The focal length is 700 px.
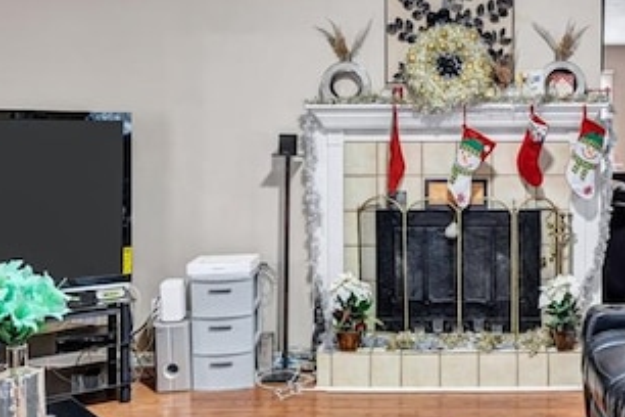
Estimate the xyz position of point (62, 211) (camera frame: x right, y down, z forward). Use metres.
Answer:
(-1.21, 0.00, 3.82)

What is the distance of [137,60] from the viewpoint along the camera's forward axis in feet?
14.4

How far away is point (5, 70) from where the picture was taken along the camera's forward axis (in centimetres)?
451

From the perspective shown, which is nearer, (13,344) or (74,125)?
(13,344)

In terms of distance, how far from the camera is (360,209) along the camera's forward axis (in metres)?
4.11

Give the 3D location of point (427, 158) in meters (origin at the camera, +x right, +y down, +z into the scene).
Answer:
(0.67, -0.29, 4.00)

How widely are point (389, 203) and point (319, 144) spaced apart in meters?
0.52

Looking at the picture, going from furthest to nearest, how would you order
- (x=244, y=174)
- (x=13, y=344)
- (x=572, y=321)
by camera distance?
(x=244, y=174)
(x=572, y=321)
(x=13, y=344)

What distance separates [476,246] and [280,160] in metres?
1.27

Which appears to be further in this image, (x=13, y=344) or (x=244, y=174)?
(x=244, y=174)

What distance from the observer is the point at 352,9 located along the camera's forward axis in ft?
13.5

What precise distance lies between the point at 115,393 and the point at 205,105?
1644 mm

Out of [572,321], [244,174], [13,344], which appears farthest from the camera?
[244,174]

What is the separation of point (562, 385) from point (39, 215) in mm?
2796

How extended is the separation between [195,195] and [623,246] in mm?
2689

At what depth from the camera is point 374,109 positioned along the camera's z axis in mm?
3919

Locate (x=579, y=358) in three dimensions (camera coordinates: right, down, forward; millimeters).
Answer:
(1418, 805, 3618)

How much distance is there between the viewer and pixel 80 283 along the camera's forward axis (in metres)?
3.87

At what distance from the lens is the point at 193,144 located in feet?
14.3

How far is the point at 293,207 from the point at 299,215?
61 millimetres

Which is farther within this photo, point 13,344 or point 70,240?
point 70,240

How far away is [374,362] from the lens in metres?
3.82

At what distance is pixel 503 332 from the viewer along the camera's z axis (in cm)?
394
